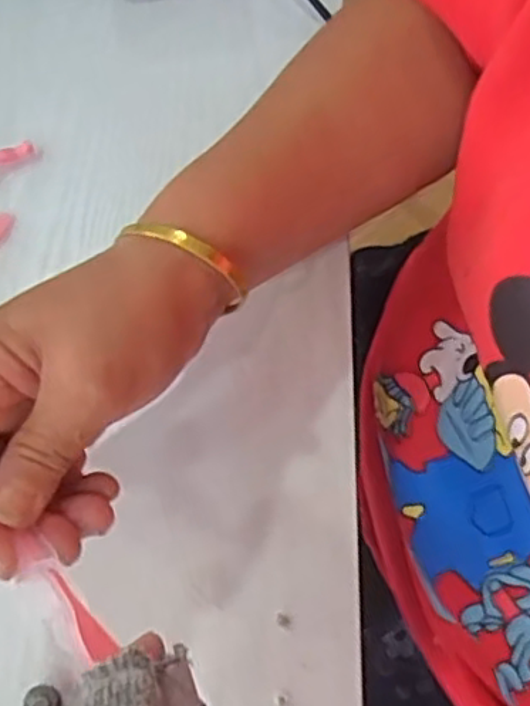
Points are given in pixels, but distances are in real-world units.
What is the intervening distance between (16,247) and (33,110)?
88 mm

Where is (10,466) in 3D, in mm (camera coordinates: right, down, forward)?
(-79, 34, 257)

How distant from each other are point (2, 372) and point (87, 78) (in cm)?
23.9

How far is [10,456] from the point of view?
259 millimetres

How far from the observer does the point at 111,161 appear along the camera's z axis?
413mm

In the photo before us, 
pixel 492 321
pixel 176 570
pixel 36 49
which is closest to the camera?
pixel 492 321

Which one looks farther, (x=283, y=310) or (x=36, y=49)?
(x=36, y=49)

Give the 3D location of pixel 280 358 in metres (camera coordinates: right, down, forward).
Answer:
(0.007, 0.001, 0.363)

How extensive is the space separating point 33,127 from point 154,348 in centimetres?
21.5

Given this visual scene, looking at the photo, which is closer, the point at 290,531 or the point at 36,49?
the point at 290,531

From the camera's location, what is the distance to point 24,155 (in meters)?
0.410

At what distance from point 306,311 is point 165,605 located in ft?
0.450

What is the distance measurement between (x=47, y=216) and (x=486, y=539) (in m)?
0.256

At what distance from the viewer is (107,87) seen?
1.409 ft

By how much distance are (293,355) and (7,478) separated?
146 mm

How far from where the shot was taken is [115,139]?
0.418 m

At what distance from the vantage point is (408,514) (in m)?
0.388

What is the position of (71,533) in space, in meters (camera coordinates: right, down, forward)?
(-0.062, 0.056, 0.266)

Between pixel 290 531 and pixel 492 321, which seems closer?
pixel 492 321

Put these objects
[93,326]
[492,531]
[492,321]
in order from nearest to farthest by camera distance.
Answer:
[93,326]
[492,321]
[492,531]

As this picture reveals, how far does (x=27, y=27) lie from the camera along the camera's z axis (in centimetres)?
45.2

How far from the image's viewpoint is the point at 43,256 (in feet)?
1.291

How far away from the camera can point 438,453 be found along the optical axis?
1.276 ft
